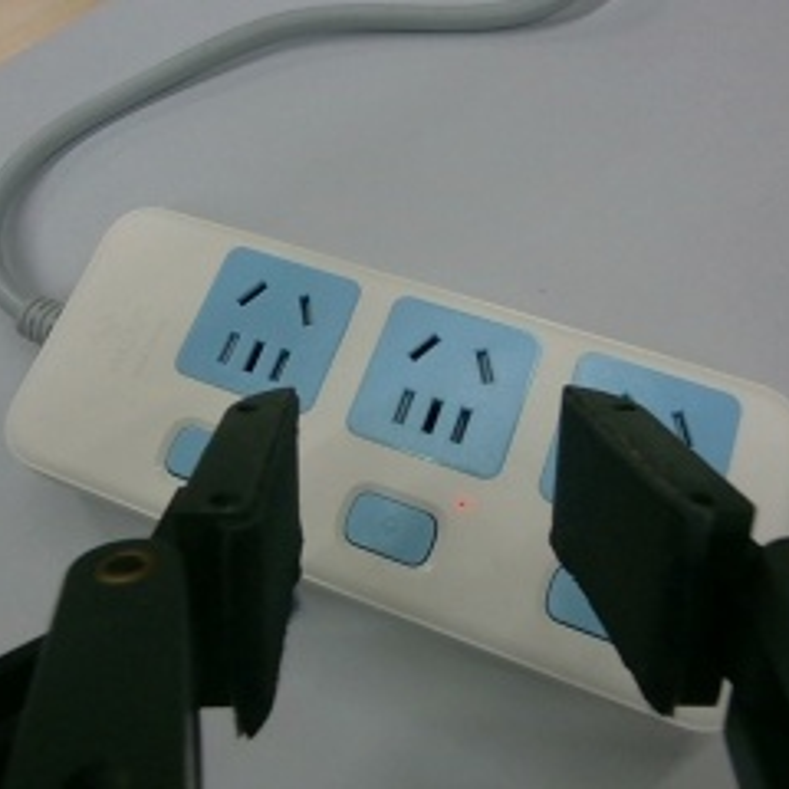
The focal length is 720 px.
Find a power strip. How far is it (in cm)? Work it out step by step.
Pixel: (215, 317)
Edge pixels: (352, 597), (468, 300)
Size in pixels = √((468 − 352)² + (597 − 300)²) = 319 px
True size ≈ 6.9 cm
Distance from the camera = focal length × true size ÷ size in pixels = 720 × 6.9 ÷ 319 = 15.6 cm
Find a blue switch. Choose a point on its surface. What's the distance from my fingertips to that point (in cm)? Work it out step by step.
Where the fingertips would meet: at (432, 442), depth ≈ 11.4 cm
Blue switch: at (392, 530), depth ≈ 14.4 cm
Forward = object depth − fingertip depth = 14.4 − 11.4 = 3.0 cm
Right of the fingertips ≈ -0.5 cm
Down from the fingertips ≈ 2.0 cm
Straight-line distance = √(forward² + right² + down²) = √(3.0² + (-0.5)² + 2.0²) = 3.6 cm
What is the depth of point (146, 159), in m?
0.221
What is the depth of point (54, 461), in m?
0.157
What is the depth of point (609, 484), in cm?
8.6
